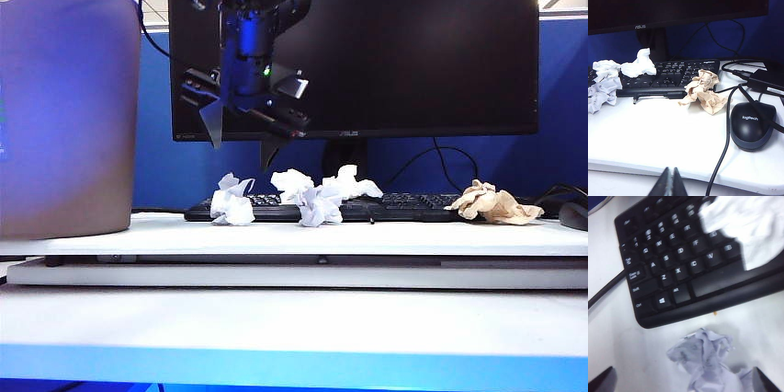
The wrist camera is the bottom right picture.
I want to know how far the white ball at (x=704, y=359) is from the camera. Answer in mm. 172 mm
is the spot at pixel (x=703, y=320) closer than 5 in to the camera nope
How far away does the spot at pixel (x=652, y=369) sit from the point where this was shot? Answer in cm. 21.3 cm
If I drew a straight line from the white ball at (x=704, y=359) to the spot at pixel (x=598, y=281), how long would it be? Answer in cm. 20.2 cm
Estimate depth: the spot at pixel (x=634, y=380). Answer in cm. 22.3 cm
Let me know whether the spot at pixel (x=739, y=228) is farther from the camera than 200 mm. nope
